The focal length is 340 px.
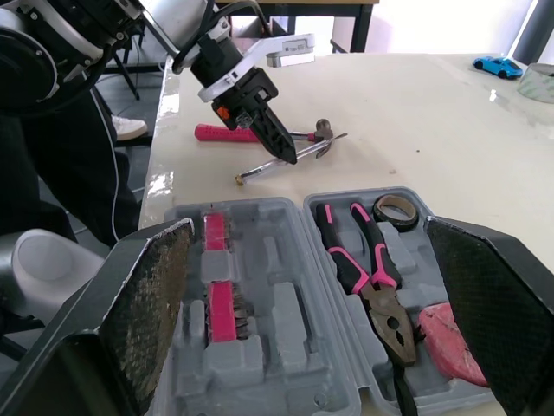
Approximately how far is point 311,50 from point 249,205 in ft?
0.50

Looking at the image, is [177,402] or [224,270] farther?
[224,270]

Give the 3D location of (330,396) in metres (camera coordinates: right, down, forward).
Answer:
(0.030, 0.112, 0.198)

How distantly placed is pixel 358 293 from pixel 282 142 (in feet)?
0.58

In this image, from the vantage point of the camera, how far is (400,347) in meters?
0.22

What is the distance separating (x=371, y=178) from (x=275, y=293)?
0.675ft

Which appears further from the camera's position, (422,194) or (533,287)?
(422,194)

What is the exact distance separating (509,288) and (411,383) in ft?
0.57

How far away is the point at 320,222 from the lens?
30.3 cm

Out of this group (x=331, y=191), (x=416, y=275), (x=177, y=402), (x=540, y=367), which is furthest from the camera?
(x=331, y=191)

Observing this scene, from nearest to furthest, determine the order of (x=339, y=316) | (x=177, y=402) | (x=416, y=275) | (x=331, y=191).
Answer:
1. (x=177, y=402)
2. (x=339, y=316)
3. (x=416, y=275)
4. (x=331, y=191)

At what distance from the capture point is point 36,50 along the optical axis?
0.26m

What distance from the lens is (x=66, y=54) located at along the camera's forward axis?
0.28 m

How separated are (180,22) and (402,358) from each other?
31.1 centimetres

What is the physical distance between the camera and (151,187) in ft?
1.20

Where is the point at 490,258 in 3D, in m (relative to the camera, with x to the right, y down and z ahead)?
(0.044, 0.011, 0.070)

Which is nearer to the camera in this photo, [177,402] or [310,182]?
[177,402]

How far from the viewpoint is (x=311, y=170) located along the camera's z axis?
396 mm

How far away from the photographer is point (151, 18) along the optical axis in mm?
280

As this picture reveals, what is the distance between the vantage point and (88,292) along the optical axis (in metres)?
0.06

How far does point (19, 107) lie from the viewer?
0.926ft

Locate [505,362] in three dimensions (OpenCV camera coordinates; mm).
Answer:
(45, 31, 66)

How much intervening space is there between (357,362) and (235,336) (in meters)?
0.08
